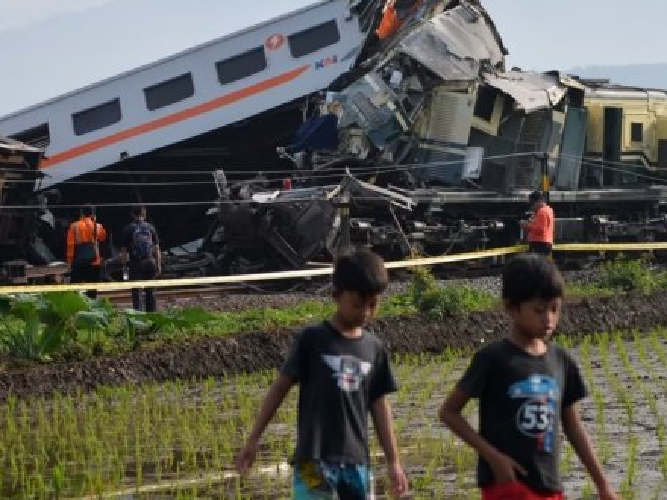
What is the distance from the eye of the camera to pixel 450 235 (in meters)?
28.0

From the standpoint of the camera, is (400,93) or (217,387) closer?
(217,387)

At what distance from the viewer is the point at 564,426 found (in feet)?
20.4

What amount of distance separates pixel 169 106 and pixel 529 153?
681 centimetres

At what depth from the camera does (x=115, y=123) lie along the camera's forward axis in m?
29.3

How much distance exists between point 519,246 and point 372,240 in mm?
2498

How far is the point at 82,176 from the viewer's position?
2910 centimetres

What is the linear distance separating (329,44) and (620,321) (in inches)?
419

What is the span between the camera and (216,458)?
10.8 metres

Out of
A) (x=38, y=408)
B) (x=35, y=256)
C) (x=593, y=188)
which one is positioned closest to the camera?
(x=38, y=408)

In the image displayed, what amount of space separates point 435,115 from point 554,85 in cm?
299

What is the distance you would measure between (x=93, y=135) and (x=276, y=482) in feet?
65.5

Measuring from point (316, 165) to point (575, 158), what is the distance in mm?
5871

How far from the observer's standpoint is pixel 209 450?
1122cm

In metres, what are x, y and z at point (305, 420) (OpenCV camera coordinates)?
(-0.11, 0.68, 6.19)

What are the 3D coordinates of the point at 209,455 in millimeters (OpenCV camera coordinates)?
(-877, 1457, 11060)

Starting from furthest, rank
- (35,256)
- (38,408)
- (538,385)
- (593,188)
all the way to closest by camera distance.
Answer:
1. (593,188)
2. (35,256)
3. (38,408)
4. (538,385)

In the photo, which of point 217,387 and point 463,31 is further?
point 463,31

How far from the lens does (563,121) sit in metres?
30.4

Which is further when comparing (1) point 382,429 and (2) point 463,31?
(2) point 463,31

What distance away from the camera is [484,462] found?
5889 millimetres

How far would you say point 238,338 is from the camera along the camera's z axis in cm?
1674

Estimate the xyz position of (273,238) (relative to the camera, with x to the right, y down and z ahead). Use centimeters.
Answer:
(-99, -19, 2565)
